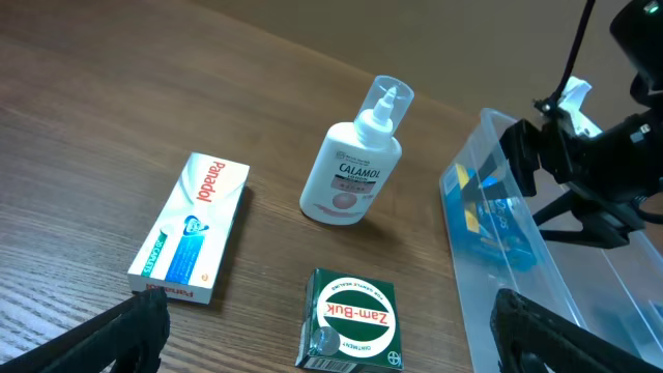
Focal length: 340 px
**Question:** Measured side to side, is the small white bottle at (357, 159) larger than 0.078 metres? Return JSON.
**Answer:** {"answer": false}

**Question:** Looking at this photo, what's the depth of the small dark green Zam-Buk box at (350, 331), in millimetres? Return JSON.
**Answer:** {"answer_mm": 219}

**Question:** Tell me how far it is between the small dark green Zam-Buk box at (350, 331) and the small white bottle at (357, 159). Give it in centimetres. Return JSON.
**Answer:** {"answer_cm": 12.0}

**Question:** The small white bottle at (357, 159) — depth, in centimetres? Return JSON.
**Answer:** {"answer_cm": 25.4}

